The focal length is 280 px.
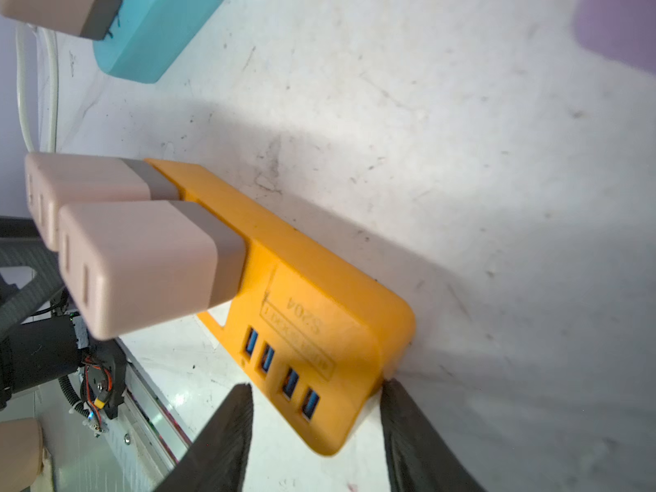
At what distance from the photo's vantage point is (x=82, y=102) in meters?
0.281

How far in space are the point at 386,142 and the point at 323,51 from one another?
0.153 feet

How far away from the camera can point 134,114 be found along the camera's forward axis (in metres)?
0.211

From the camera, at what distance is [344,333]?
8.0 centimetres

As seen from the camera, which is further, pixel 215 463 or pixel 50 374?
pixel 50 374

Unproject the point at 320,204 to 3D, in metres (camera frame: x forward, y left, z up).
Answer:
(0.119, 0.004, 0.017)

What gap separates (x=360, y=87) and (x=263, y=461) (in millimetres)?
182

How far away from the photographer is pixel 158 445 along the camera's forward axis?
0.237 m

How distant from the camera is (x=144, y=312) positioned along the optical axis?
3.07 inches

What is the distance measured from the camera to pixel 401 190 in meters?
0.099

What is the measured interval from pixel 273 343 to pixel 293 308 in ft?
0.053

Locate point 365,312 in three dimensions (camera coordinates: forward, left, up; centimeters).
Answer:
(8.3, -1.1, -1.8)

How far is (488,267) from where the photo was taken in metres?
0.088

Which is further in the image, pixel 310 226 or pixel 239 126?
pixel 239 126

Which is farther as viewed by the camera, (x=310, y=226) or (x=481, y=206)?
(x=310, y=226)

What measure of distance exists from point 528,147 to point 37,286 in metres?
0.188

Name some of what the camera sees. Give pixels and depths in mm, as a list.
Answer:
- orange power strip [349,306]: 82 mm

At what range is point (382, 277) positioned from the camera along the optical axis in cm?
10.7
